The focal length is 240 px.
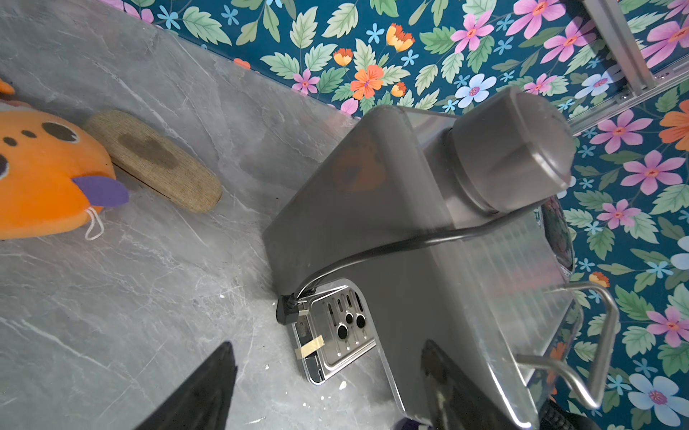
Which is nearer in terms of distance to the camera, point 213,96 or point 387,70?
point 213,96

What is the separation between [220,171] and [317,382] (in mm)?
310

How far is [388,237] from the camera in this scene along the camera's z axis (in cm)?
16.2

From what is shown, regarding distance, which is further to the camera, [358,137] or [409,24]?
[409,24]

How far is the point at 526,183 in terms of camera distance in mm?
144

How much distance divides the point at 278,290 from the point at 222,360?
0.267 meters

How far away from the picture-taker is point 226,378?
0.084 m

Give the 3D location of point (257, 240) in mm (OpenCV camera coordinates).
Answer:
(-113, 35, 362)

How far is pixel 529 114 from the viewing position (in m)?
0.137

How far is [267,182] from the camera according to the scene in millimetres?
407

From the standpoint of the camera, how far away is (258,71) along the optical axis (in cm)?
49.4

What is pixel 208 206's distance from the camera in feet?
1.040

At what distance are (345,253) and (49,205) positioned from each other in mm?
248

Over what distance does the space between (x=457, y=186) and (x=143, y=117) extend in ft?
1.340

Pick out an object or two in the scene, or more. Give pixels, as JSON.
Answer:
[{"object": "plush", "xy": [45, 175]}]

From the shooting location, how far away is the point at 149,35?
38.9 cm

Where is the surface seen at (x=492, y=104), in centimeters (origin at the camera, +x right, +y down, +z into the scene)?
(9.9, -6.5, 14.9)

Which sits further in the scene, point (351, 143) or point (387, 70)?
point (387, 70)
